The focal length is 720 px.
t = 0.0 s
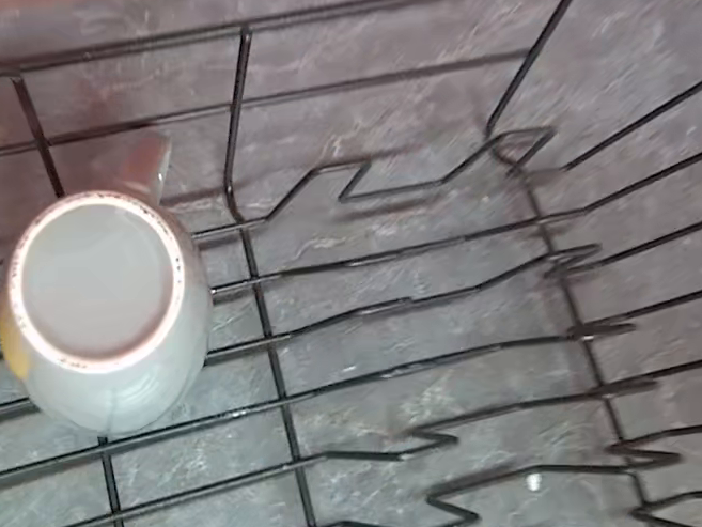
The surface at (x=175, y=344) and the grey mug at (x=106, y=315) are 23 mm apart.
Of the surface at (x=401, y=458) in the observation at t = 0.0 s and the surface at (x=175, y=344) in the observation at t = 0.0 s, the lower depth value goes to the surface at (x=175, y=344) in the observation at t = 0.0 s.
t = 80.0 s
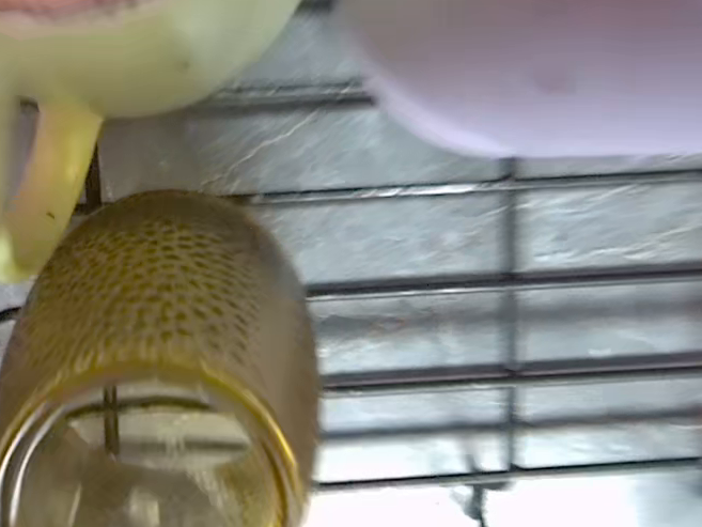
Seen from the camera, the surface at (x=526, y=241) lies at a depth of 226 mm.
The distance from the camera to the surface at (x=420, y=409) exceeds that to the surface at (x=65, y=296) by 106 mm.
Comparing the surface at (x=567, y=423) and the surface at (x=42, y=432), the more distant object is the surface at (x=567, y=423).
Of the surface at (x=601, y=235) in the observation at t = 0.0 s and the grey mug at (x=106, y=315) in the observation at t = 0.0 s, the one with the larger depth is the surface at (x=601, y=235) in the observation at t = 0.0 s.
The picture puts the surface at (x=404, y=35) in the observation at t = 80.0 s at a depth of 139 mm.
